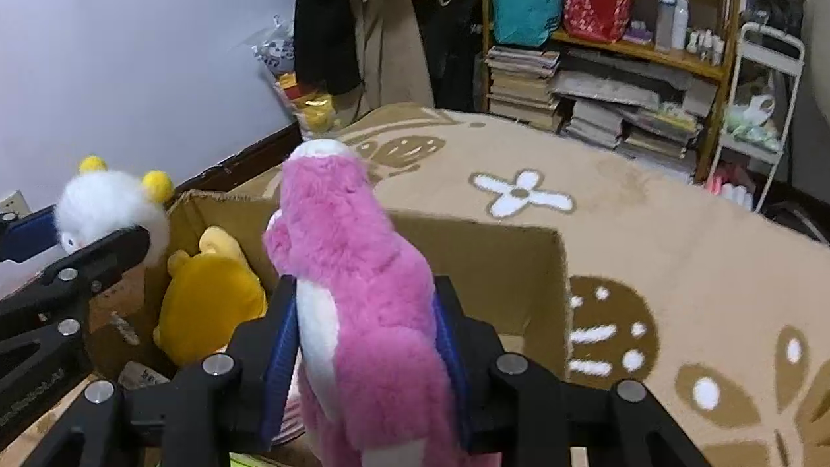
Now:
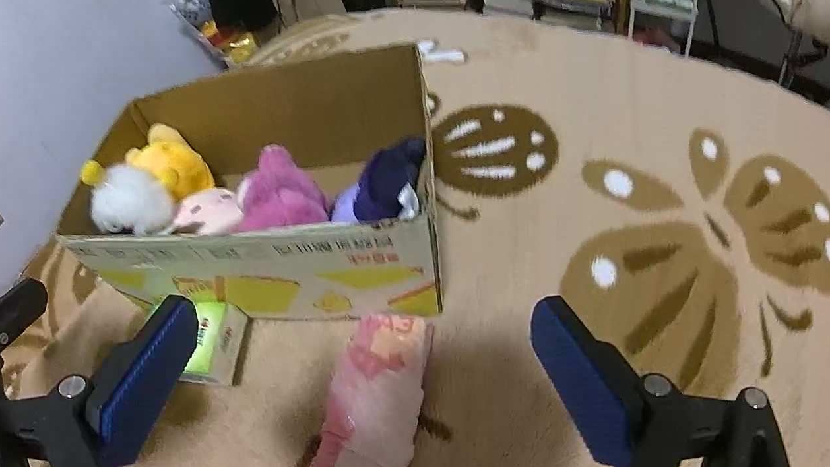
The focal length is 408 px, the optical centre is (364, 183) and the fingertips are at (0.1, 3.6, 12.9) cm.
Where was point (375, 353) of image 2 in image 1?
out of view
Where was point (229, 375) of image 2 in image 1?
out of view
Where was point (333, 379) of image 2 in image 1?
out of view
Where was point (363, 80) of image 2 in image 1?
[485, 256]
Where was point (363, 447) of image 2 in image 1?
out of view
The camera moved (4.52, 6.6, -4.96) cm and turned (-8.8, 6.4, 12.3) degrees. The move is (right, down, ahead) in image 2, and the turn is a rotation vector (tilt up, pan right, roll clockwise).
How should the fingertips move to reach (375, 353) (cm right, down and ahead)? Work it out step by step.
Match in image 1: out of view, so can't triangulate
Estimated depth ≈ 21.0 cm
Right of the camera ≈ 0.6 cm
Down from the camera ≈ 9.4 cm
Offset = (right, down, depth) - fingertips = (0.6, 9.4, 21.0) - (0.1, 3.6, 12.9) = (0.5, 5.8, 8.1) cm
Would the fingertips close on that exact spot? no
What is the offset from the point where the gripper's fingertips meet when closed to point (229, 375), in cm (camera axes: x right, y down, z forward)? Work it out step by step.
Match in image 1: out of view, so can't triangulate
Estimated depth ≈ 22.8 cm
Right of the camera ≈ -8.5 cm
Down from the camera ≈ 12.2 cm
Offset = (right, down, depth) - fingertips = (-8.5, 12.2, 22.8) - (0.1, 3.6, 12.9) = (-8.6, 8.6, 9.9) cm
Would the fingertips close on that exact spot? no
